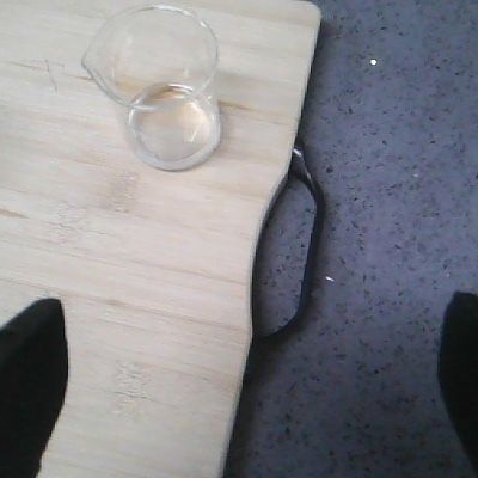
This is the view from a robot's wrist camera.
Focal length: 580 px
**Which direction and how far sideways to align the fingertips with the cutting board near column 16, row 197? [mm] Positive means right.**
-109

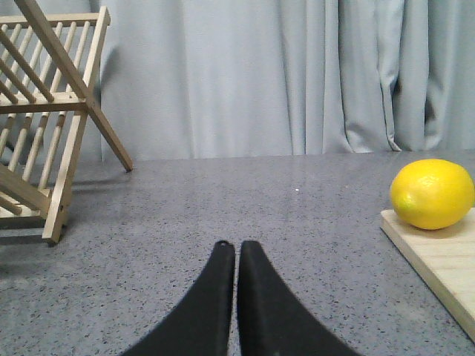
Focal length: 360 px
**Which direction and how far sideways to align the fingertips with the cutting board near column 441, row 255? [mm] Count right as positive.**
170

